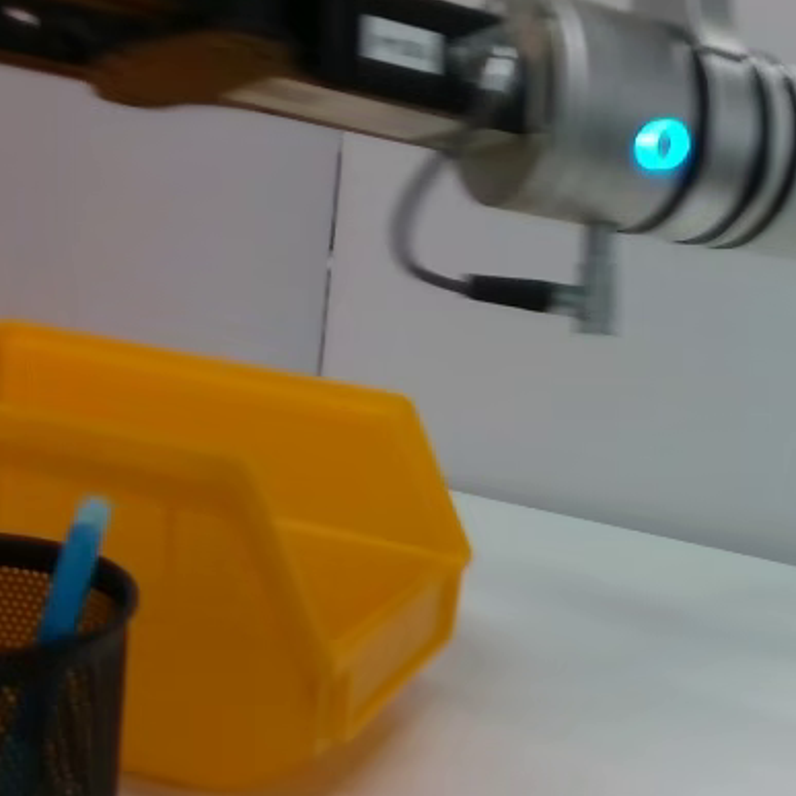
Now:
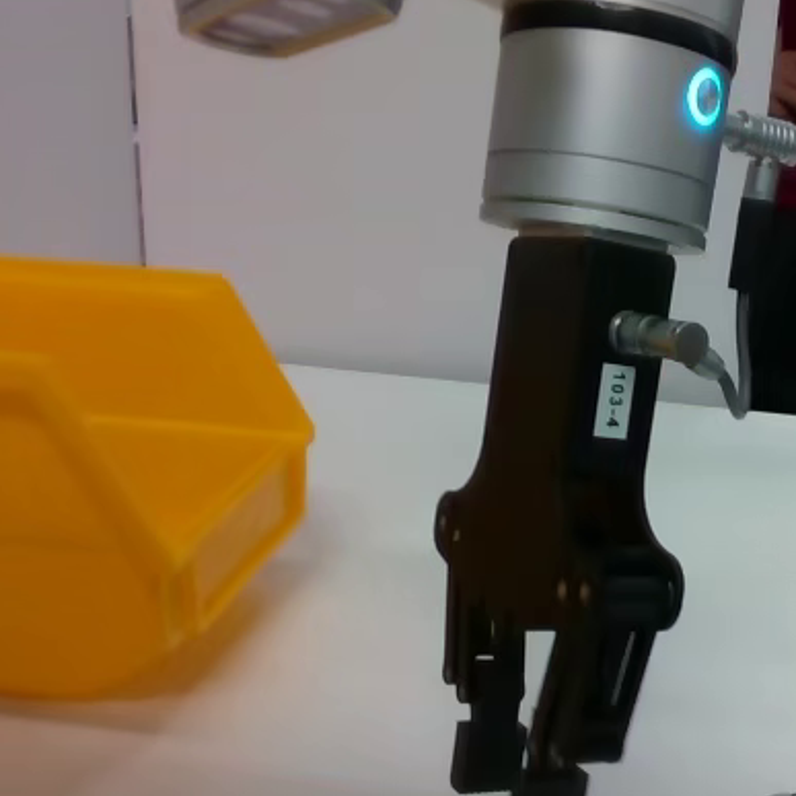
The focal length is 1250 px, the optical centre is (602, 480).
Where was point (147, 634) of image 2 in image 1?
[297, 736]
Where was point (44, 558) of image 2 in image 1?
[213, 649]
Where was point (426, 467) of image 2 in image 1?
[573, 606]
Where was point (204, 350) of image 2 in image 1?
[382, 467]
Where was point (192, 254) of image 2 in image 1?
[366, 376]
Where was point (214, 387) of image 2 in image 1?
[386, 503]
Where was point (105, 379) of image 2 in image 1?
[286, 484]
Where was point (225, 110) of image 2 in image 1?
[417, 247]
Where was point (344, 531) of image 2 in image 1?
[484, 659]
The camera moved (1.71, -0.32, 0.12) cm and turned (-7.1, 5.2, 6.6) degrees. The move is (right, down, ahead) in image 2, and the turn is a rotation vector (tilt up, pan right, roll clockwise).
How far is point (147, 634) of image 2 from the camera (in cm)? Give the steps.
Match in image 1: (297, 736)
Lens distortion: small
With the camera's turn undone = (297, 736) rotated by (7.1, -5.2, -6.6) degrees = (204, 622)
Disparity in x = 204 − 147 = 57 px
Pixels from centre = 204 − 602 = -398 px
Depth = (focal length × move right − pixels from centre × move ahead) ÷ disparity = (1250 × 1.71 − (-398) × 0.12) ÷ 57 = (2137.5 − (-47.76)) ÷ 57 = 2185.26 ÷ 57 = 38.3 cm
